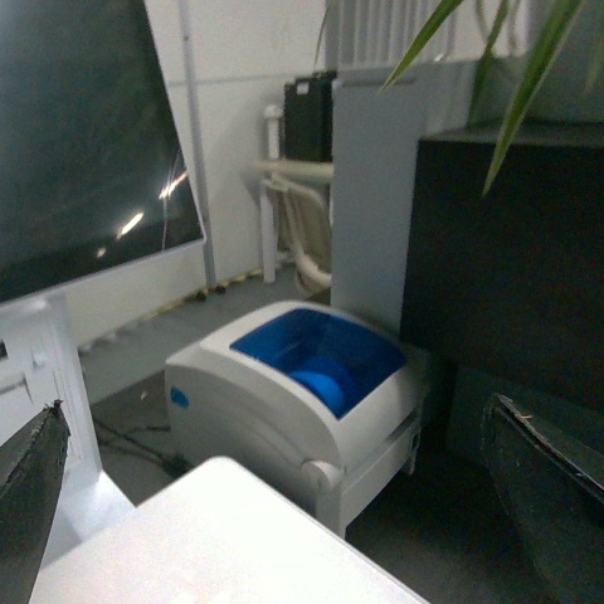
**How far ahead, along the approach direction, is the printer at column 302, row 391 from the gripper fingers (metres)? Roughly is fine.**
That'd be 0.27 m.

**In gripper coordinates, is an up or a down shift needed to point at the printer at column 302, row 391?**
Move the gripper down.

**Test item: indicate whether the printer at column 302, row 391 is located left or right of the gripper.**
Right, that's it.

